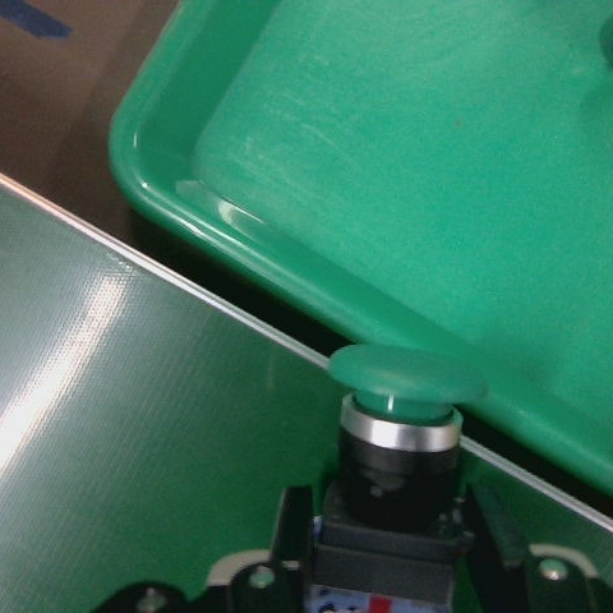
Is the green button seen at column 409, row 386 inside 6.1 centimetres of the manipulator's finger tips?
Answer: yes
